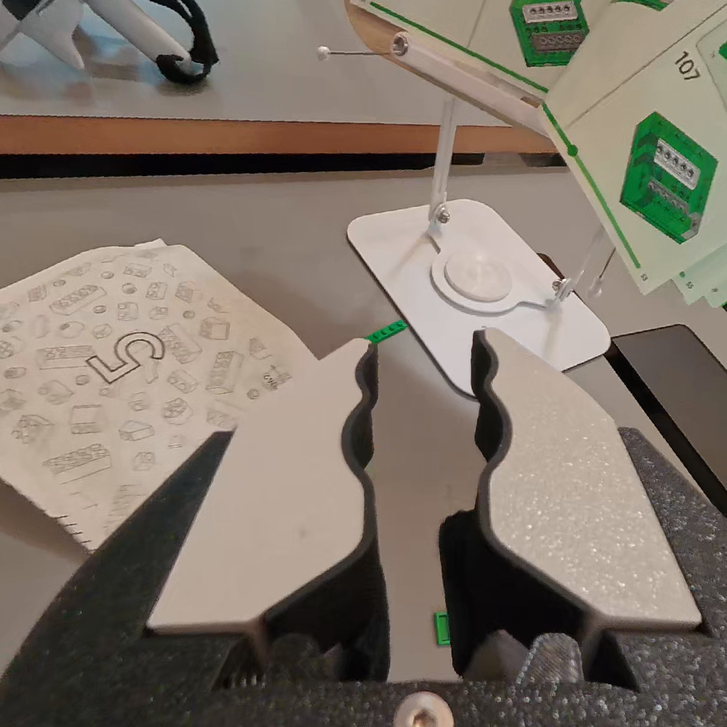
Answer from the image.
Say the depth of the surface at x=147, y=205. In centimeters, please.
It's roughly 46.3 cm from the lens.
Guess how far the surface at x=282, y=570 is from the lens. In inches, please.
The depth is 2.8 in.
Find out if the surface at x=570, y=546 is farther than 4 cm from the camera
Yep
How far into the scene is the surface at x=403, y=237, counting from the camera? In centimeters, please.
Approximately 47.5 cm.
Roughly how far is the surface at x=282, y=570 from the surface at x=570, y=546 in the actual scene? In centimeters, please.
They're about 4.1 cm apart.
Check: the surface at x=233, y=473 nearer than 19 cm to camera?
Yep
